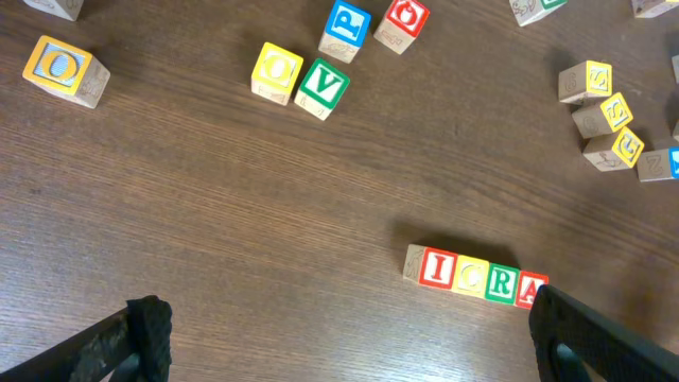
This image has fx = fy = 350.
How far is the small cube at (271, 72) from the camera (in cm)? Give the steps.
Real size ≈ 3.1 cm
Edges: (255, 66), (295, 81)
Size in the image = √((295 − 255)² + (81 − 66)²) = 43 px
Depth = focal length × real size / size in the image = 350 × 3.1 / 43 = 25.2 cm
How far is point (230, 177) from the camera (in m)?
0.27
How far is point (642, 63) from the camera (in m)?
0.38
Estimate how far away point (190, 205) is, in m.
0.26
